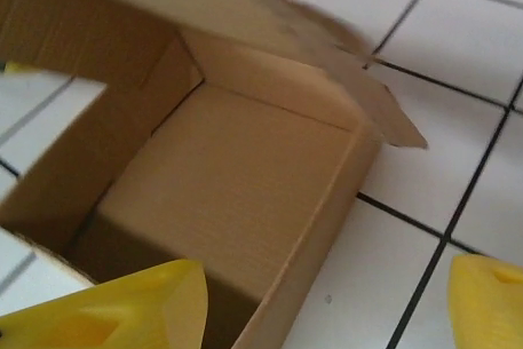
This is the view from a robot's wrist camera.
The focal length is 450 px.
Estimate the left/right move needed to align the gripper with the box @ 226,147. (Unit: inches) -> The sideways correction needed to align the end effector with the box @ 226,147 is 2.4 inches to the left.
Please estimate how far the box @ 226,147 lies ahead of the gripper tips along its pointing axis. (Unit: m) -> Looking down the gripper's axis, the fingertips are behind the box @ 226,147 by 0.187 metres.
